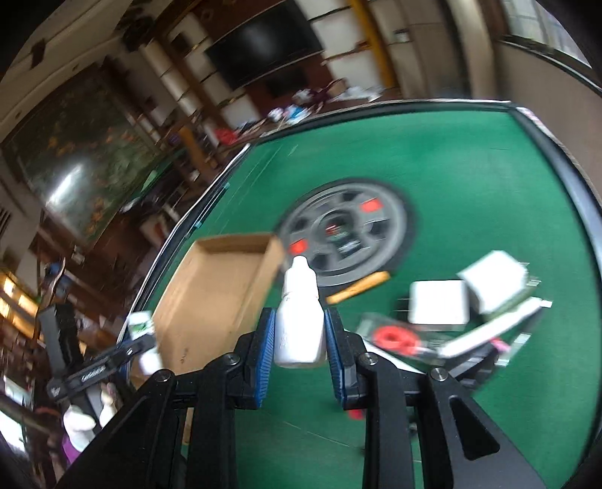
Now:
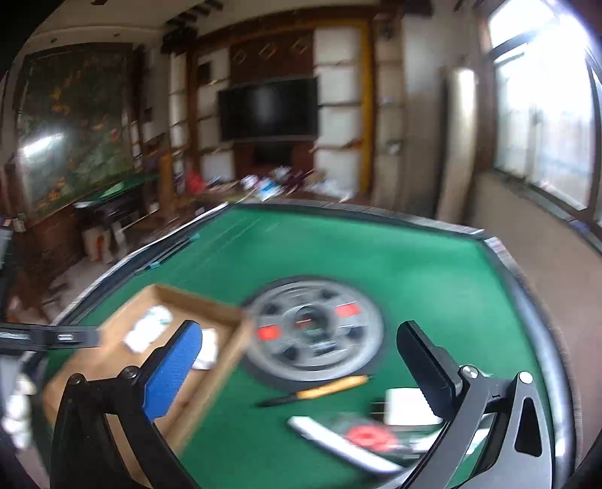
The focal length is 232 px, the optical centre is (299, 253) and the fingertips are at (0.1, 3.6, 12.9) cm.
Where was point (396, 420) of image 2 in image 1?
[420, 319]
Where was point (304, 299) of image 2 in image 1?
[328, 206]
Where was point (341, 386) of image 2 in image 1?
[366, 285]
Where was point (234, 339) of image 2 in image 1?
[266, 262]
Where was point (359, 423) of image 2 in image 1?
[382, 323]
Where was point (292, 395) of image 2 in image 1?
[320, 302]
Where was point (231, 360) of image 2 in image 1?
[267, 282]
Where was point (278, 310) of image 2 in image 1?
[306, 224]
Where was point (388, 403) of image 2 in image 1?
[412, 299]
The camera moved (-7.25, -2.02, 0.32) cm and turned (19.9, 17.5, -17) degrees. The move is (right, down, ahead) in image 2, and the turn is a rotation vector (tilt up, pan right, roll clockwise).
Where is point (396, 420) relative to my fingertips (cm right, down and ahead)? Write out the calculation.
Same point in image 1: (420, 319)
Lens distortion: too large to triangulate
Depth: about 16.3 cm
Right of the camera: about 9.1 cm
Down from the camera: about 15.8 cm
Offset = (right, down, depth) - fingertips = (9.1, 15.8, 16.3) - (0.1, 3.6, 12.9) = (9.0, 12.2, 3.4) cm
Between the fingers? no
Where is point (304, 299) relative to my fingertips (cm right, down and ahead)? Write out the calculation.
Same point in image 1: (328, 206)
Lens distortion: small
Corrected for the turn = (328, 206) rotated by (-19.9, -17.5, 17) degrees = (257, 287)
Shift in x = 257 - 304 = -47 px
Pixels from centre = 257 - 299 = -42 px
Depth = (focal length * move right - pixels from centre * move ahead) / shift = (232 * (-7.25) - (-42) * 0.32) / (-47) = (-1682 - (-13.44)) / (-47) = -1668.56 / (-47) = 35.5 cm
Right of the camera = (x - centre x) * depth / focal length = (304 - 299) * 35.5 / 232 = 0.8 cm
Down from the camera = (y - centre y) * depth / focal length = (299 - 253) * 35.5 / 232 = 7.0 cm
Offset = (right, down, depth) - fingertips = (0.8, 7.0, 35.5) - (0.1, 3.6, 12.9) = (0.7, 3.4, 22.6) cm
Between the fingers? no
